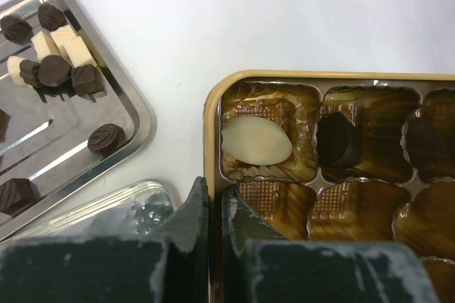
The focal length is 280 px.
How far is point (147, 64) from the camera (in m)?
0.301
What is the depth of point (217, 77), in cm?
29.0
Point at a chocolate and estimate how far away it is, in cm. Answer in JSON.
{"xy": [107, 138], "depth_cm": 26.0}
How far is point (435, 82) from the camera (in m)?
0.130
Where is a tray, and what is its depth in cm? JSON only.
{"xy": [40, 153], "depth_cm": 27.3}
